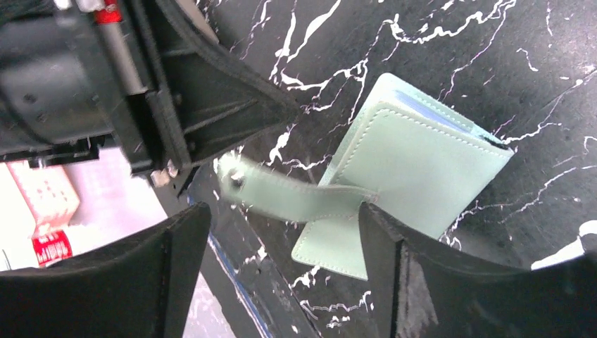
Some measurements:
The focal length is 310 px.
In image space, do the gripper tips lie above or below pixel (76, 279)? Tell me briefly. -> In the shot, the gripper tips are above pixel (76, 279).
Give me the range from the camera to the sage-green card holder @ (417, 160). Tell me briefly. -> The z-distance from the camera to the sage-green card holder @ (417, 160) is 13.8 centimeters.
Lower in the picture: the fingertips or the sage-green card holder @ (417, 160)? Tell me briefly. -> The fingertips are lower in the picture.
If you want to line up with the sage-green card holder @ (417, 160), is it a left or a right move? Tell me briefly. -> To grasp the sage-green card holder @ (417, 160), the jaws have to slide right.
